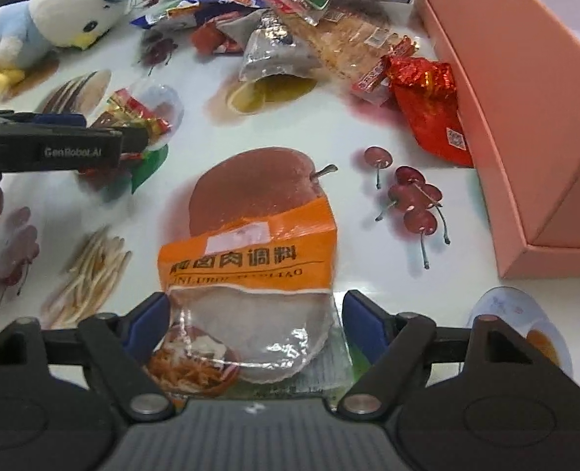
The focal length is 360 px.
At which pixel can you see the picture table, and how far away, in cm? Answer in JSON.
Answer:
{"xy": [300, 125], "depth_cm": 24.5}

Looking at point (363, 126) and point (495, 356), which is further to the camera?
point (363, 126)

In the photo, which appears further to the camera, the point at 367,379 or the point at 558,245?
the point at 558,245

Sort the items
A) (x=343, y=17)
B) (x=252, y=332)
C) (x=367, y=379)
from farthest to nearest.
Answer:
(x=343, y=17)
(x=252, y=332)
(x=367, y=379)

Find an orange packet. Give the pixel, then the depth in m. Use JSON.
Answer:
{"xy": [251, 262], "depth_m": 0.142}

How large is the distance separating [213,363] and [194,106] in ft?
0.711

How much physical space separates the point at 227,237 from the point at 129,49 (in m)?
0.324

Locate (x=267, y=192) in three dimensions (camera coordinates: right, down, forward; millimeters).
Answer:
(-13, -26, 215)

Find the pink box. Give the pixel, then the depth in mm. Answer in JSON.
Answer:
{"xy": [545, 72], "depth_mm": 112}

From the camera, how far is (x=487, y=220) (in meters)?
0.190

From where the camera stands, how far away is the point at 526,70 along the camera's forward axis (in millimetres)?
128

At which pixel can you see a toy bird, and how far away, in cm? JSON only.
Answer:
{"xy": [65, 13], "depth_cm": 30.2}

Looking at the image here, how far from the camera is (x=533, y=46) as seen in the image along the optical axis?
0.116 metres

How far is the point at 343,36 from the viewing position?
0.912 ft

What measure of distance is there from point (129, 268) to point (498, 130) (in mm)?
223

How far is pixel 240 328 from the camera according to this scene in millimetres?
125

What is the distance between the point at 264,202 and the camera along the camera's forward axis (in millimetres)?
211

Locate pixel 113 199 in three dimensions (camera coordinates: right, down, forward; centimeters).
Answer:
(-11.9, -2.4, 22.4)

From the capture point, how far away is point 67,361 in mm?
76

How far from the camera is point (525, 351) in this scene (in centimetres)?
7.0

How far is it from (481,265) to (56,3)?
479 mm
